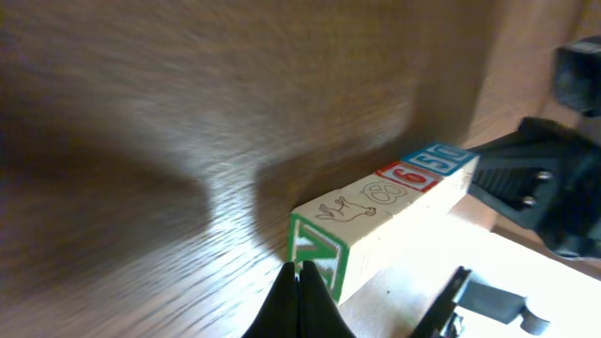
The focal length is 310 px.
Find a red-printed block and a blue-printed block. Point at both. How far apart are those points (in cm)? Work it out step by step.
Red-printed block: pixel (406, 174), depth ≈ 16.9 cm
Blue-printed block: pixel (441, 158), depth ≈ 19.8 cm
Gap across the image ≈ 3.5 cm
Depth gap = 19.8 - 16.9 = 2.9 cm
Total distance = sqrt(gap across the image^2 + depth gap^2) = sqrt(3.5^2 + 2.9^2) = 4.5 cm
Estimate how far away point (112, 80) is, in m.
0.064
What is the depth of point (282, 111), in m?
0.103
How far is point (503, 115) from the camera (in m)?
0.382
